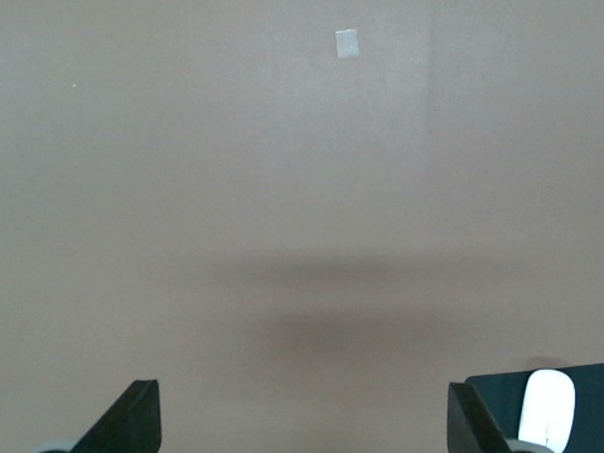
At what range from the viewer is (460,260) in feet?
1.864

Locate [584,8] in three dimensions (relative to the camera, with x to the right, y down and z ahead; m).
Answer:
(0.311, -0.240, 0.505)

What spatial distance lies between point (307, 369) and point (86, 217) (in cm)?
32.9

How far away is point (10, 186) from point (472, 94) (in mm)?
566

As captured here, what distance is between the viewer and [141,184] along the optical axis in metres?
0.600

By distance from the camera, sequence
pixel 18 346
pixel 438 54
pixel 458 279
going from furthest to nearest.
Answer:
pixel 18 346 > pixel 458 279 > pixel 438 54

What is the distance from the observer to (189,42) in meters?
0.565

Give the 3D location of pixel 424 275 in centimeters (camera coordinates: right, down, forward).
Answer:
(14.6, 5.8, 57.6)

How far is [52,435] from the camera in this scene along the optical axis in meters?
0.671

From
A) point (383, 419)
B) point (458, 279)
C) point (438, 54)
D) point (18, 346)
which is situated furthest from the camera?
point (18, 346)

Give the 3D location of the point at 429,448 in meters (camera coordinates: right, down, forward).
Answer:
(0.160, 0.278, 0.611)

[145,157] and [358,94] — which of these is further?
[145,157]

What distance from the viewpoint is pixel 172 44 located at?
56.8 cm

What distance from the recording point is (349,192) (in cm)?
57.1

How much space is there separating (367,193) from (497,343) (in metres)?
0.240

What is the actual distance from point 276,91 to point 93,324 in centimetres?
37.2

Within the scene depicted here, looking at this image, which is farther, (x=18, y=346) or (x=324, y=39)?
(x=18, y=346)

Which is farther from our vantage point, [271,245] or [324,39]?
[271,245]

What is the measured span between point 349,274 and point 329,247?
4.0 cm

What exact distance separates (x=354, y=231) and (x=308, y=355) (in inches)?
6.51

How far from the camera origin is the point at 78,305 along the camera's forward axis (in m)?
0.637

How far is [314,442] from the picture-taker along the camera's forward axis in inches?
24.74

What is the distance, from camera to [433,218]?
22.21 inches
